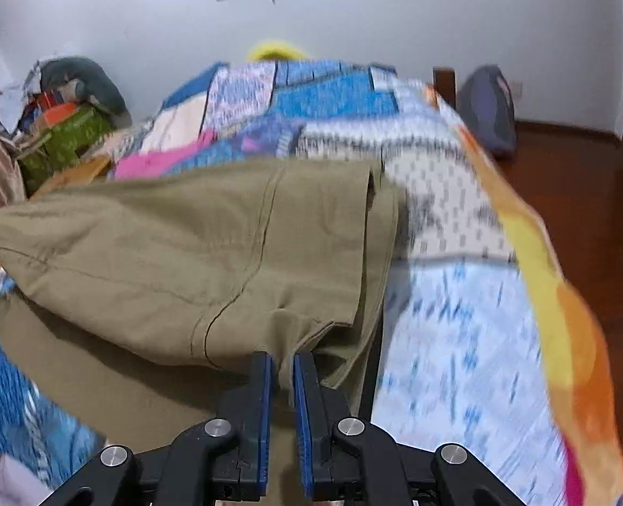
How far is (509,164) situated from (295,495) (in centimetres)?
157.8

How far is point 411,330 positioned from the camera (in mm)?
210

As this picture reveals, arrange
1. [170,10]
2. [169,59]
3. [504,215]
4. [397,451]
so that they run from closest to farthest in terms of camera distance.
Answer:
[397,451] < [504,215] < [170,10] < [169,59]

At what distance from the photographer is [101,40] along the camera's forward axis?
126.7cm

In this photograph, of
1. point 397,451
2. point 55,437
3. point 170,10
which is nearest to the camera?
point 397,451

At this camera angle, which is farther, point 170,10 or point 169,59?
point 169,59

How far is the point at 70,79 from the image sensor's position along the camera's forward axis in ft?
4.095

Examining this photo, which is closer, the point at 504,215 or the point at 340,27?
the point at 504,215

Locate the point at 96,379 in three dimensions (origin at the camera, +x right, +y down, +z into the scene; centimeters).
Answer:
(-12.5, 7.3, 15.4)

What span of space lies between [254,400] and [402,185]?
11.95 inches

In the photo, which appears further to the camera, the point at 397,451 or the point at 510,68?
the point at 510,68

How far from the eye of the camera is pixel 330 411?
84 millimetres

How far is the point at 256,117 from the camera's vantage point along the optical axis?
1.935 feet

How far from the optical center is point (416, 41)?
1.301 meters

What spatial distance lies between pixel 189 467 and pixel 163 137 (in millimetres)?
795

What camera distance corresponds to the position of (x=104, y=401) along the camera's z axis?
0.478 feet

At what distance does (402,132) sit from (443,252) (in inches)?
9.09

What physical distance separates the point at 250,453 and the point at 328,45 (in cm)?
166.5

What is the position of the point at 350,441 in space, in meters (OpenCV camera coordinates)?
(0.010, 0.044, 0.070)

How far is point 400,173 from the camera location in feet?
1.175

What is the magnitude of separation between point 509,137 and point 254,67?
1.132m

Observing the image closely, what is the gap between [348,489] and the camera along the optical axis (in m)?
0.061

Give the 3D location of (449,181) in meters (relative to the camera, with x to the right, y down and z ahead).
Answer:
(0.152, -0.080, 0.338)
